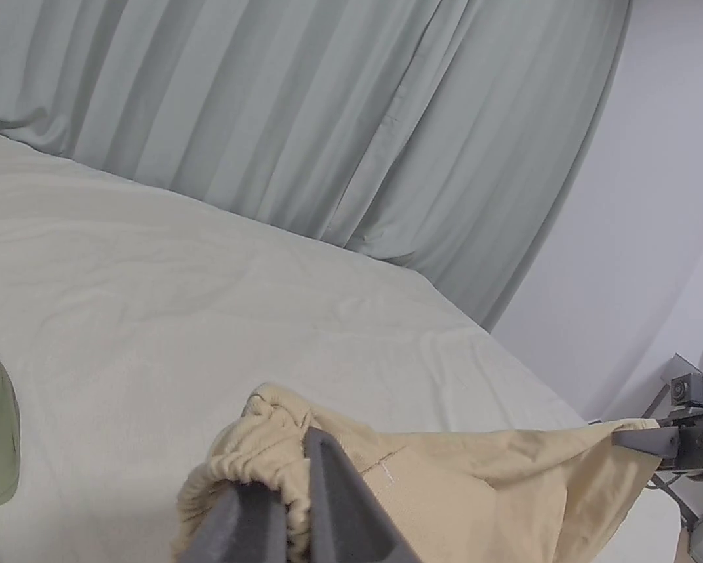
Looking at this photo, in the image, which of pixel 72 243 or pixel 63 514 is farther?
pixel 72 243

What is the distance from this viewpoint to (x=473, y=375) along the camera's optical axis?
855 millimetres

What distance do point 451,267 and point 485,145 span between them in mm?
644

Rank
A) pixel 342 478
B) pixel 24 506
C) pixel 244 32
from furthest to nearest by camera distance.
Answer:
pixel 244 32 → pixel 24 506 → pixel 342 478

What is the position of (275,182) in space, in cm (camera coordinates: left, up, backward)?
(26.9, 36.1, -117.7)

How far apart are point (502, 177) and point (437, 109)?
1.831 ft

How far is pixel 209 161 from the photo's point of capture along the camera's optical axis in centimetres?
103.3

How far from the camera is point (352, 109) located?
117.4 centimetres

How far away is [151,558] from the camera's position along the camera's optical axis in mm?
192

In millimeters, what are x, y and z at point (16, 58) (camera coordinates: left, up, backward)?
(908, 620, -531)

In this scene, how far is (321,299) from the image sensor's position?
2.683 ft

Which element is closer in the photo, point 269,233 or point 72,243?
point 72,243

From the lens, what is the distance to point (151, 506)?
228mm

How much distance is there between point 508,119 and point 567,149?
0.567m

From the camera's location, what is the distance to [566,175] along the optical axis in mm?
1854

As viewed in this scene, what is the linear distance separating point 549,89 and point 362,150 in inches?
44.11

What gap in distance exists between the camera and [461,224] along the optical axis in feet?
5.459

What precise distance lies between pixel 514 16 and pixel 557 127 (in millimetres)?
661

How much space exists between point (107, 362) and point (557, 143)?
216.2cm

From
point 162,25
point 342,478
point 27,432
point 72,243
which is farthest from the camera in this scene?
point 162,25

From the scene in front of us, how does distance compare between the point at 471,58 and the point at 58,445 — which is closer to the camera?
the point at 58,445

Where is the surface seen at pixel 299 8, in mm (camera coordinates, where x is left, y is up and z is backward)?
(137, 884, -893)

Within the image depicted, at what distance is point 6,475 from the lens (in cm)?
15.6
